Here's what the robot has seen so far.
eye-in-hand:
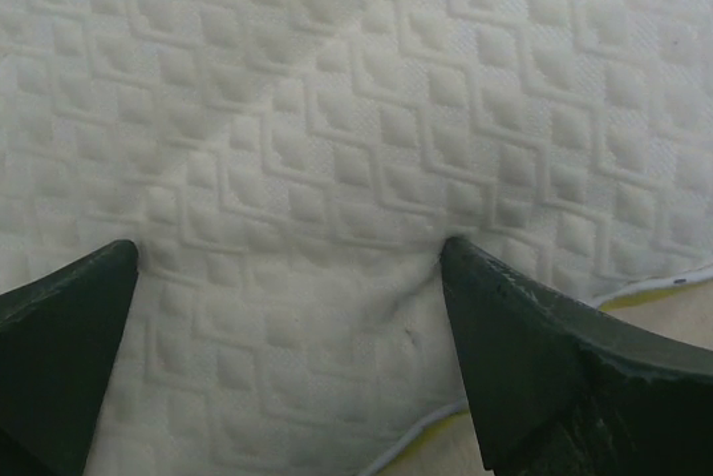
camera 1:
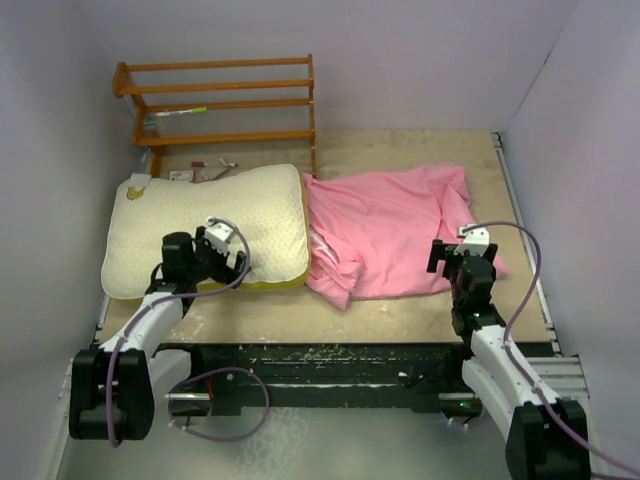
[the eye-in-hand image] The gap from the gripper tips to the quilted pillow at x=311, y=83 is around 0.050 m.
